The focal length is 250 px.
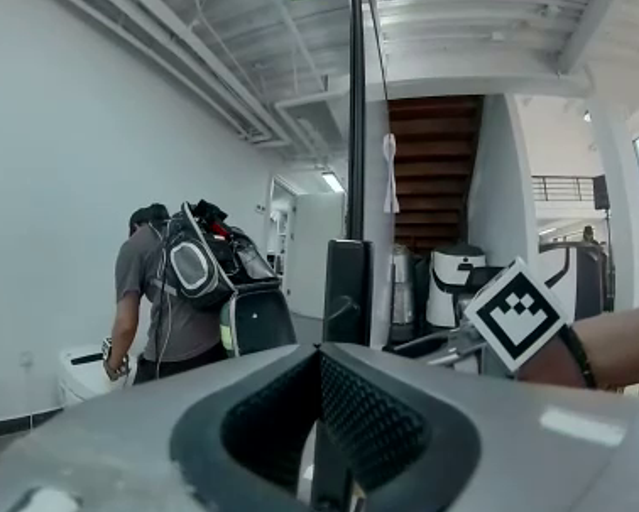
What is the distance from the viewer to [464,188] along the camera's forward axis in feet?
9.602

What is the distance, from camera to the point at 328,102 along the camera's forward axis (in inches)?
85.70

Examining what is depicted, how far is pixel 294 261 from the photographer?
3875 millimetres

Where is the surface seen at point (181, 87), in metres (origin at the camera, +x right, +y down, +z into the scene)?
(-1.324, -1.577, 1.895)

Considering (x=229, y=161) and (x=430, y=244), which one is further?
(x=430, y=244)

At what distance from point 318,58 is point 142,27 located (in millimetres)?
1463

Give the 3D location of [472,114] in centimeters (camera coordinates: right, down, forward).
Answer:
(161.2, -140.6, 215.9)

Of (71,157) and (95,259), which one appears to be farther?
(95,259)

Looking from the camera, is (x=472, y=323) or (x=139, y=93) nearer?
(x=472, y=323)

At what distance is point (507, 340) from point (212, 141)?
2884 mm

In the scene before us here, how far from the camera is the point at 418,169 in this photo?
2782mm

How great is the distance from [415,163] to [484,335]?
3013 mm

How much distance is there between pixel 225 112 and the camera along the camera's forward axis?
2.312 metres

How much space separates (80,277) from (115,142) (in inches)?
39.94

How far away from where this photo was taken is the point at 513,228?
6.286 feet

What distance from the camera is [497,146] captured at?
2076 mm

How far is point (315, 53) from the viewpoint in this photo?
1.779 meters
